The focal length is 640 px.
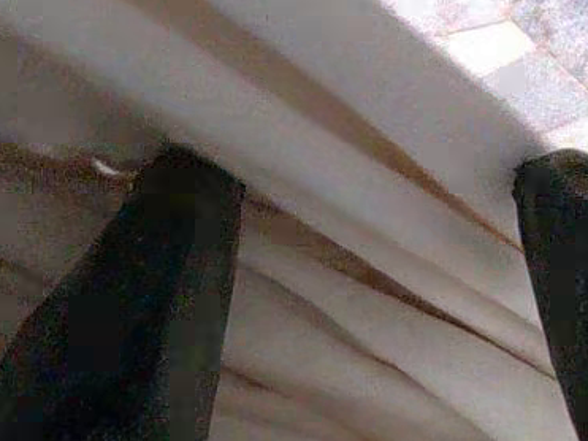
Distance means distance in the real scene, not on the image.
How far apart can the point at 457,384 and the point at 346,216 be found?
3.5cm

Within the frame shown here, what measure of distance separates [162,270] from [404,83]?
1.42 inches

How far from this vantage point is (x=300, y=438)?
108mm

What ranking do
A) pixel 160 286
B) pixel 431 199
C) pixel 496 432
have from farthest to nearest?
pixel 496 432, pixel 431 199, pixel 160 286

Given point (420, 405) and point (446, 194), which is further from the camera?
point (420, 405)

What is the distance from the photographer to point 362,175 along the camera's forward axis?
8.5 cm

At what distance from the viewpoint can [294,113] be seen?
0.075 metres

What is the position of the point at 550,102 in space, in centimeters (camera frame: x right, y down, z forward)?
(32.5, -14.9, 76.9)

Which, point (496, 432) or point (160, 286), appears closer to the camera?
point (160, 286)

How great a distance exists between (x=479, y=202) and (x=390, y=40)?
3.1 cm

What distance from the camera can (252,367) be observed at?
106 mm

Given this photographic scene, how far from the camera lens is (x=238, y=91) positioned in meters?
0.073

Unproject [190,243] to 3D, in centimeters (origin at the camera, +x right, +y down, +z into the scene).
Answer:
(-1.1, 0.2, 7.2)

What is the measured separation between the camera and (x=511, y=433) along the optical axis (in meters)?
0.109

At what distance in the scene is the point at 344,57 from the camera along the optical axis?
0.073 metres

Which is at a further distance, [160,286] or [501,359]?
[501,359]

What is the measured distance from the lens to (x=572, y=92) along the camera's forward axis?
750 millimetres

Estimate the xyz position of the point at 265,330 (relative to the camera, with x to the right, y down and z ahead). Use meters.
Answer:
(-0.004, 0.017, 0.105)

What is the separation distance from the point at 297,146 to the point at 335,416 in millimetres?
52

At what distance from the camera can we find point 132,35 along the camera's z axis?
69mm

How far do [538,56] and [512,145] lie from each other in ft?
2.582

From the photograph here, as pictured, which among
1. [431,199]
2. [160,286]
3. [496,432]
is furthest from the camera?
[496,432]

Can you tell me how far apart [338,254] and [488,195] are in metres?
0.025
